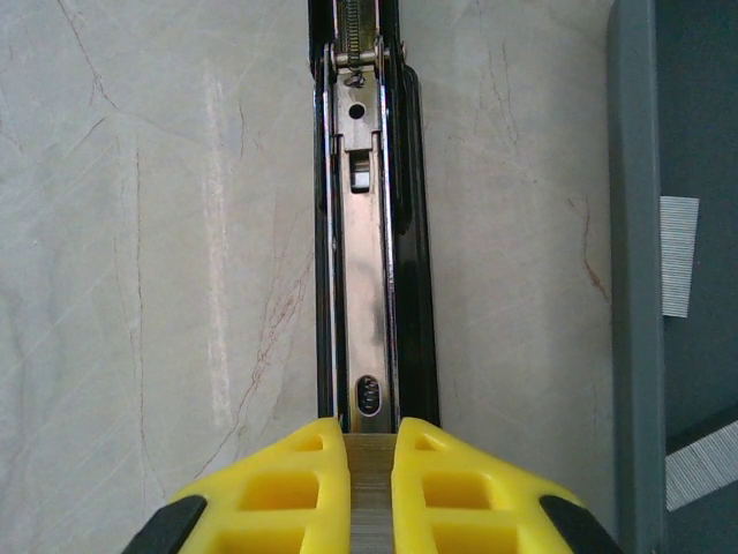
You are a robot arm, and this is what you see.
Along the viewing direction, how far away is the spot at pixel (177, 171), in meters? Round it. 0.15 m
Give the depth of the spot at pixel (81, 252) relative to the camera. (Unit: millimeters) 154 mm
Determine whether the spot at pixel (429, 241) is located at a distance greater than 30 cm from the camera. no
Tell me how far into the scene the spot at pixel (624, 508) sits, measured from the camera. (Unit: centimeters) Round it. 12 cm
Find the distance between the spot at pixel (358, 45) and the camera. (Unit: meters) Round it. 0.12 m
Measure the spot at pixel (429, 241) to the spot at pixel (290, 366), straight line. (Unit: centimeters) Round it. 6 cm
